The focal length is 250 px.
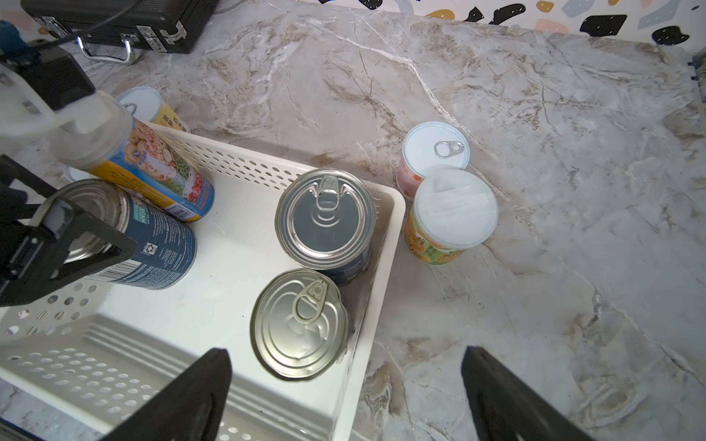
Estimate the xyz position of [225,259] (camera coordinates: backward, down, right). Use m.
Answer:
(-0.315, 0.047, -0.155)

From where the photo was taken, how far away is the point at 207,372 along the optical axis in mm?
82

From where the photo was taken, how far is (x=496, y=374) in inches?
3.06

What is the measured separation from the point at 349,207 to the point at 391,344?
0.157 meters

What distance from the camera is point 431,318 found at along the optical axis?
0.914ft

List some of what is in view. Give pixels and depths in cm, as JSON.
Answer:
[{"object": "green-labelled can", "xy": [455, 214], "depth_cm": 22.9}, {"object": "pink can", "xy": [435, 153], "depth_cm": 28.3}, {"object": "yellow-labelled can", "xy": [153, 172], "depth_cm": 25.5}]

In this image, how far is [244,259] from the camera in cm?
31.3

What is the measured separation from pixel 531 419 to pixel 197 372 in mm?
97

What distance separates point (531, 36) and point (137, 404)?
27.30 inches

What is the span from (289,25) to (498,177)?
445 millimetres

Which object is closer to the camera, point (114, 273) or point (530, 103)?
point (114, 273)

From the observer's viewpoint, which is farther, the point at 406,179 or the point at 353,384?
the point at 406,179

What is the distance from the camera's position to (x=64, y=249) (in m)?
0.179

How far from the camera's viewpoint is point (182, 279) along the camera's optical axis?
31.0 cm

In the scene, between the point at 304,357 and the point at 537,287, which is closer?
the point at 304,357

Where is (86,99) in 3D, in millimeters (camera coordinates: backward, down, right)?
(-192, -87, -203)

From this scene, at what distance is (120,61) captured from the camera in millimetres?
449

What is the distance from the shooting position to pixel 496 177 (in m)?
0.333
